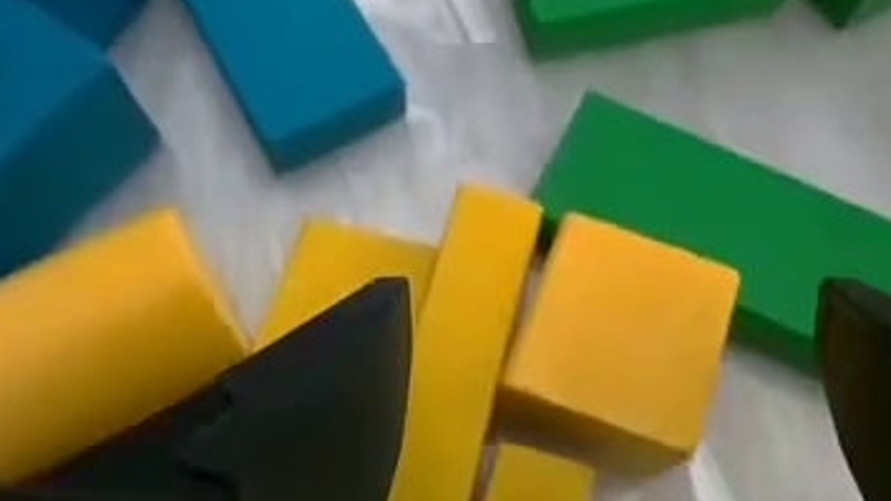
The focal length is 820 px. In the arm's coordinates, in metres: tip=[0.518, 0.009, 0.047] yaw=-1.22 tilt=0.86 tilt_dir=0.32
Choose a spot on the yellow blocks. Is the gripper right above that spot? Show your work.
Yellow blocks: pixel (597, 338)
Going straight down, the gripper lands at: (602, 342)
Error right in the picture ≈ 0.000 m
Error up in the picture ≈ 0.000 m
Picture right, in the arm's axes = (cos(yaw), sin(yaw)) = (cos(-1.22), sin(-1.22)) = (0.344, -0.939)
Picture up, in the arm's axes = (-sin(yaw), cos(yaw)) = (0.939, 0.344)
Move = error right × picture right + error up × picture up = 0.000 × (0.344, -0.939) + 0.000 × (0.939, 0.344) = (0.000, 0.000) m
Goal = tip + move = (0.518, 0.009) + (0.000, 0.000) = (0.518, 0.009) m
Length of the move = √(0.000² + 0.000²) = 0.000 m
Lined up (within 0.02 m)? 0.000 < 0.02, so yes
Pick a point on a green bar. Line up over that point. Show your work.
Green bar: pixel (789, 235)
Going straight down, the gripper lands at: (602, 342)
Error right in the picture ≈ 0.038 m
Error up in the picture ≈ 0.025 m
Picture right, in the arm's axes = (cos(yaw), sin(yaw)) = (cos(-1.22), sin(-1.22)) = (0.344, -0.939)
Picture up, in the arm's axes = (-sin(yaw), cos(yaw)) = (0.939, 0.344)
Move = error right × picture right + error up × picture up = 0.038 × (0.344, -0.939) + 0.025 × (0.939, 0.344) = (0.037, -0.027) m
Goal = tip + move = (0.518, 0.009) + (0.037, -0.027) = (0.555, -0.018) m
Length of the move = √(0.037² + (-0.027)²) = 0.046 m
Lined up to begin with (within 0.02 m)? 0.046 ≥ 0.02, so no
